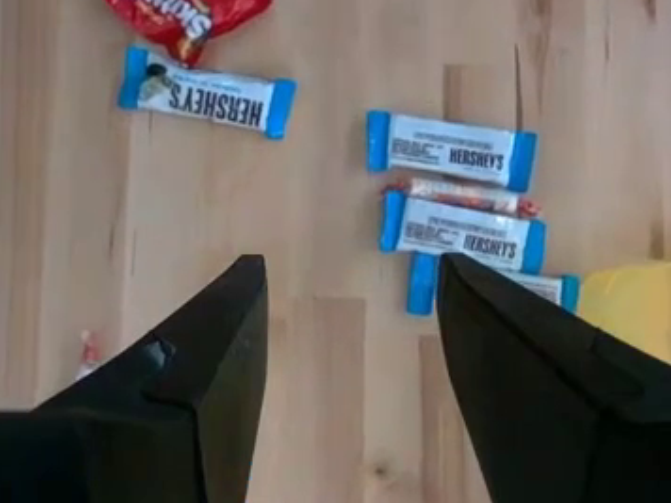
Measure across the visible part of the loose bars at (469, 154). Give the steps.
Actual size ≈ 9.6 cm
Edge pixels: (366, 141), (534, 163)
Size in the image = √((534 − 366)² + (163 − 141)²) = 169 px
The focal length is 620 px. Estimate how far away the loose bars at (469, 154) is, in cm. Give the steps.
Distance from the camera = focal length × actual size ÷ size in the image = 620 × 9.6 ÷ 169 = 35.2 cm
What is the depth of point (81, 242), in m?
0.336
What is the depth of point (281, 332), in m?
0.338
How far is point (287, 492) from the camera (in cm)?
33.0
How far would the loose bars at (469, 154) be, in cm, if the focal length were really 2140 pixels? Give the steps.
Distance from the camera = focal length × actual size ÷ size in the image = 2140 × 9.6 ÷ 169 = 121.6 cm
